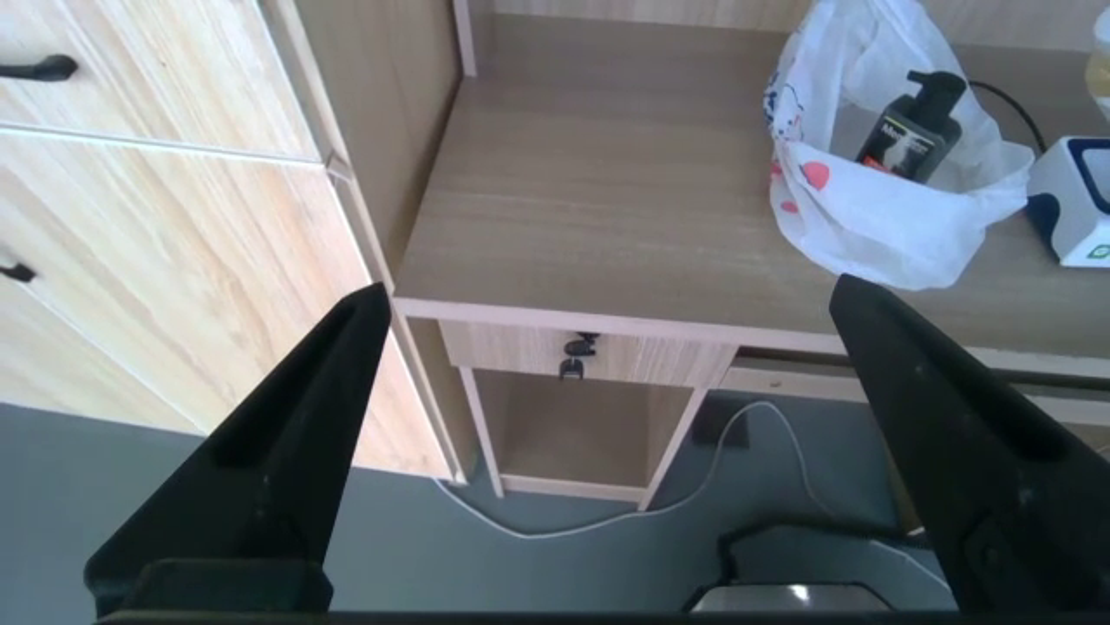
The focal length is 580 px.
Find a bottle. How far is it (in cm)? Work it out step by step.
Location: (914, 132)
Edge pixels: (889, 106), (950, 146)
Apparent size = sqrt((950 - 889)^2 + (146 - 106)^2) = 73 px
Physical size: about 5.9 cm
Depth = focal length * physical size / apparent size = 580 * 5.9 / 73 = 46.9 cm
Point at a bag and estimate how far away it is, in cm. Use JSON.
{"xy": [885, 228], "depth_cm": 46.0}
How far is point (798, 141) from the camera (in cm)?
49.0
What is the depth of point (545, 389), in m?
1.076
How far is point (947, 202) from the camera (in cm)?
43.0
